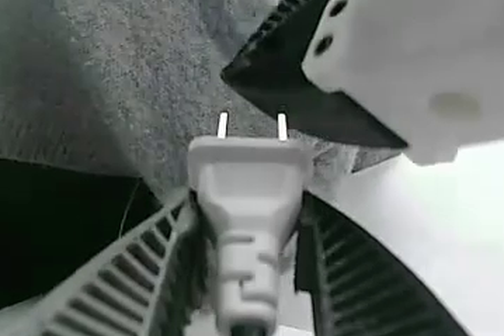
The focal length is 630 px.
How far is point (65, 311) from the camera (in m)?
0.092
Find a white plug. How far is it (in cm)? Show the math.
Position in the image: (247, 182)
Opposite edges: (250, 138), (250, 324)
Apparent size = 324 - 138 = 186 px
Real size ~ 3.4 cm
Distance from the camera = focal length * real size / apparent size = 630 * 3.4 / 186 = 11.5 cm
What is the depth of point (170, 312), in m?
0.099
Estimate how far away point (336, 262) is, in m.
0.103
